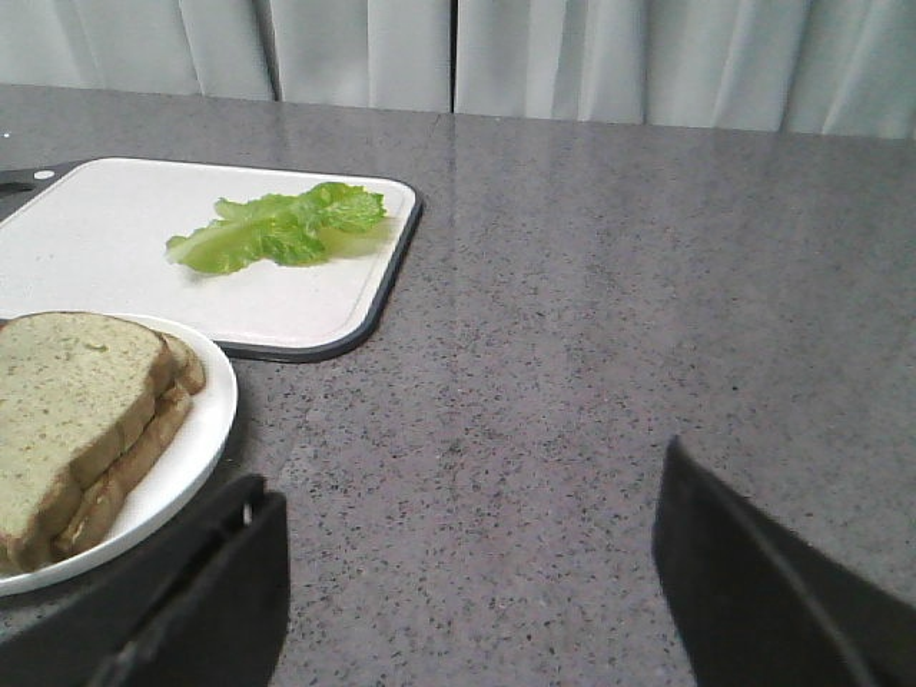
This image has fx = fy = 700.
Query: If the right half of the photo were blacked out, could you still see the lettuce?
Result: yes
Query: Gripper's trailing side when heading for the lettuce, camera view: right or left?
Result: right
